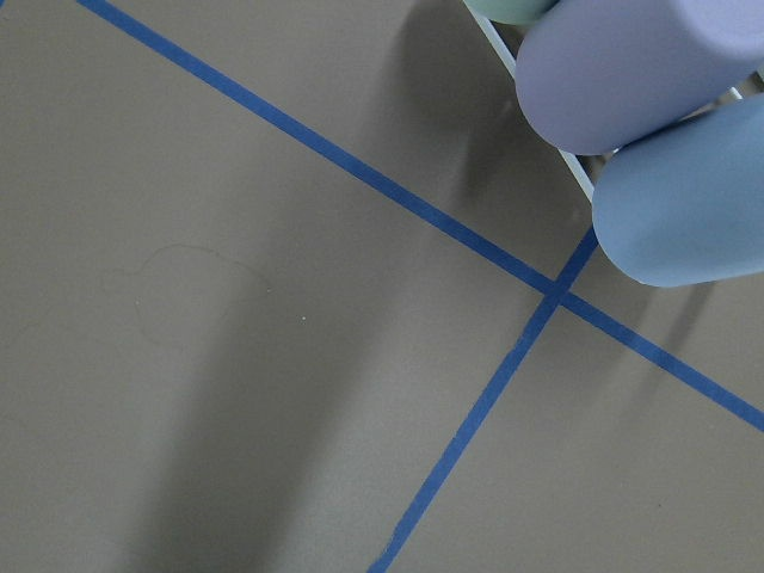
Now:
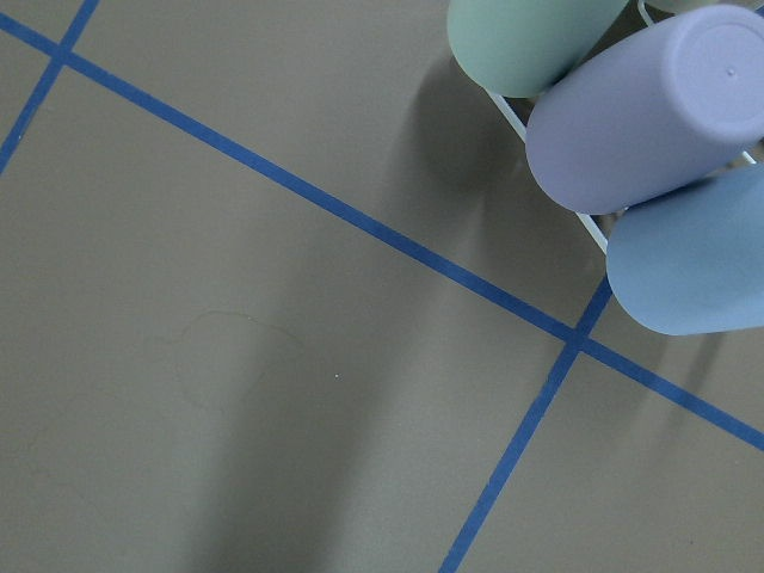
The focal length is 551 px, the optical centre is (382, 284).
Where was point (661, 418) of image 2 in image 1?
[638, 378]
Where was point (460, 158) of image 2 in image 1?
[446, 94]
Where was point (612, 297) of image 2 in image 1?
[597, 249]
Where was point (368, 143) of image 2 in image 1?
[349, 73]
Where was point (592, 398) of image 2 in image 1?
[568, 353]
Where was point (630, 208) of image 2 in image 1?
[621, 149]
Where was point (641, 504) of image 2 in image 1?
[611, 464]
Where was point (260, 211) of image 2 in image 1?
[231, 140]
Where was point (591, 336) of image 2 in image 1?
[571, 289]
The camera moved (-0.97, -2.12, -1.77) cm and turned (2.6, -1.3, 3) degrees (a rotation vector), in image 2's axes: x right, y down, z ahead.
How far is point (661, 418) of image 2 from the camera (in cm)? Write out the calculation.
Match in image 1: (638, 378)
Lens distortion: small
Without the rotation = (638, 378) rotated by (-2.6, 1.3, -3) degrees = (661, 391)
Disparity in y = 391 - 418 = -27 px
Pixels from centre = 391 - 284 = 107 px
Depth = (focal length · move down - pixels from centre · move ahead) / disparity = (551 · (-2.12) - 107 · (-1.77)) / (-27) = (-1168.12 - (-189.39)) / (-27) = -978.73 / (-27) = 36.2 cm
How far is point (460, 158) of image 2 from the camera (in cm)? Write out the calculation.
Match in image 1: (446, 94)
Lens distortion: small
Without the rotation = (446, 94) rotated by (-2.6, 1.3, -3) degrees = (448, 118)
Disparity in y = 118 - 158 = -40 px
Pixels from centre = 118 - 284 = -166 px
Depth = (focal length · move down - pixels from centre · move ahead) / disparity = (551 · (-2.12) - (-166) · (-1.77)) / (-40) = (-1168.12 - 293.82) / (-40) = -1461.94 / (-40) = 36.5 cm
